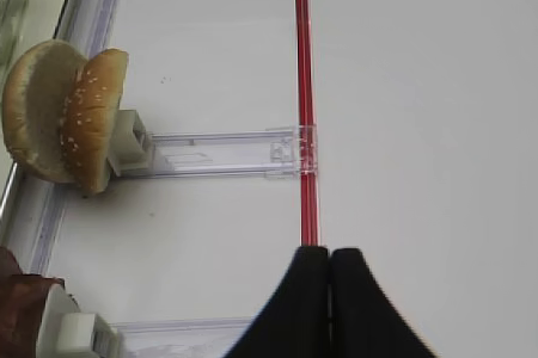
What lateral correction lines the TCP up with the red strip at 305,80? Left 1.7 centimeters
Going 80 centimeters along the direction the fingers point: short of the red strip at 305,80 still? No
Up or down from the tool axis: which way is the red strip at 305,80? Down
